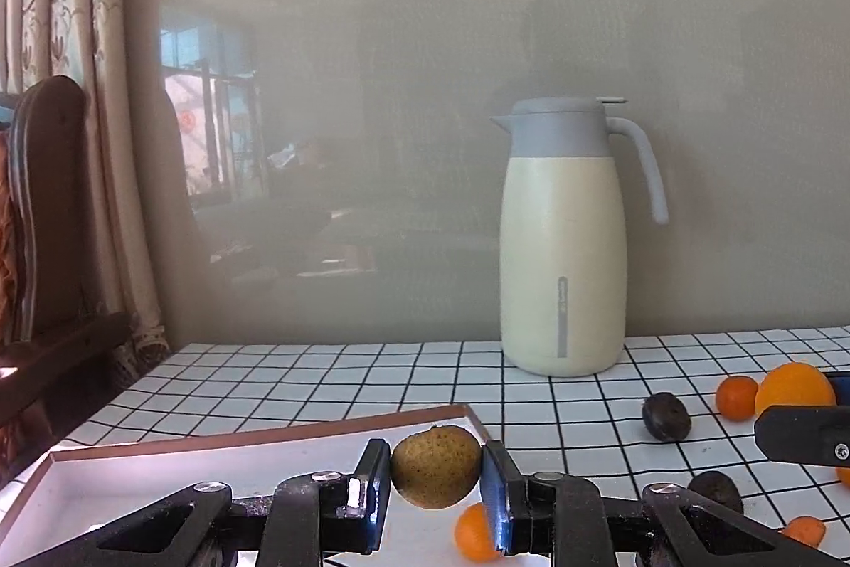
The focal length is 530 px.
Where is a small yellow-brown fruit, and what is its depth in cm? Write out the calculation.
Location: (434, 468)
Opposite edges: (436, 426), (436, 509)
Size in pixels = 509 - 426 = 83 px
True size ≈ 2.3 cm
Distance = focal length * true size / size in pixels = 530 * 2.3 / 83 = 14.7 cm
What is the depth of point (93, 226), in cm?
61.2
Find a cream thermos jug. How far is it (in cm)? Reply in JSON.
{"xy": [561, 218], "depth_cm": 47.2}
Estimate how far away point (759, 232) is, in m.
0.574
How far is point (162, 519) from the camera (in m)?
0.080
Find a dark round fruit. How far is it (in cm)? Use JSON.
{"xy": [663, 413], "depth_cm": 38.4}
